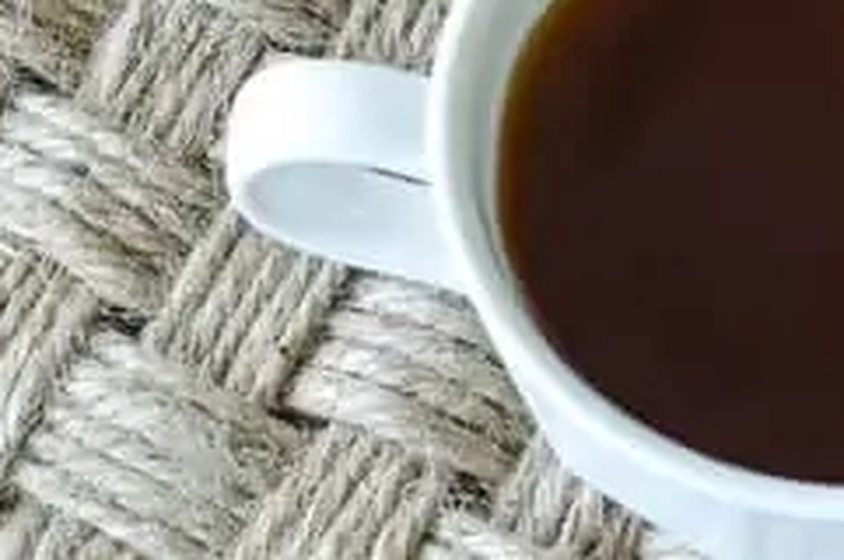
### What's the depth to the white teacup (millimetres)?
715 mm

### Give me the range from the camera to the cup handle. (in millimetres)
718 mm

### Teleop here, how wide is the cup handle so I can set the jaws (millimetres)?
26 mm

